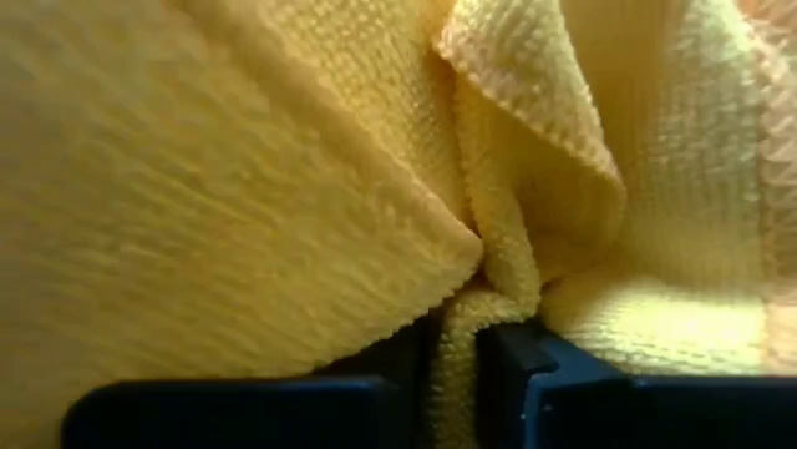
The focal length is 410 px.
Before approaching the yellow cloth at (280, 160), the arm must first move 27 mm to the left and 45 mm up.
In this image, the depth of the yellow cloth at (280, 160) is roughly 52 mm.
